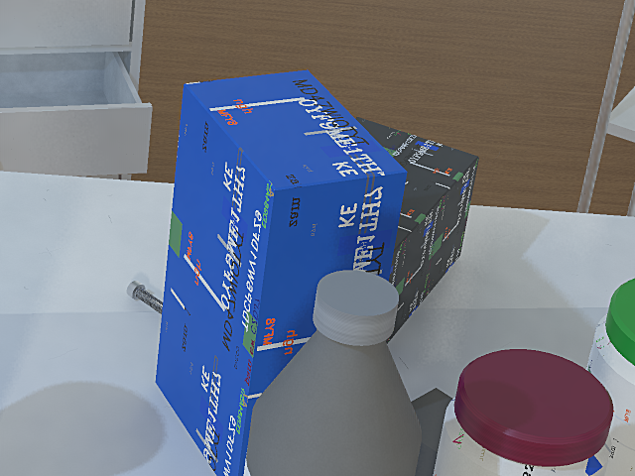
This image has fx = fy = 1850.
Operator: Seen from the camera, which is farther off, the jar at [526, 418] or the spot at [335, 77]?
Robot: the spot at [335, 77]
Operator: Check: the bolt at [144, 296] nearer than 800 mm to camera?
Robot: no
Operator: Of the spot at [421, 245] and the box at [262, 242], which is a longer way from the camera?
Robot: the spot at [421, 245]
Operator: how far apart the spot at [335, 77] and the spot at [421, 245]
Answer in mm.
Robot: approximately 2291 mm
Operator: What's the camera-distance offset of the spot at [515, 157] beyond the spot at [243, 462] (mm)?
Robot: approximately 2240 mm
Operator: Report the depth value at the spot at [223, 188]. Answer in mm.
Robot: approximately 828 mm
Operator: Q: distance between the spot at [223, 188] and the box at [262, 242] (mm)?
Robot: approximately 42 mm
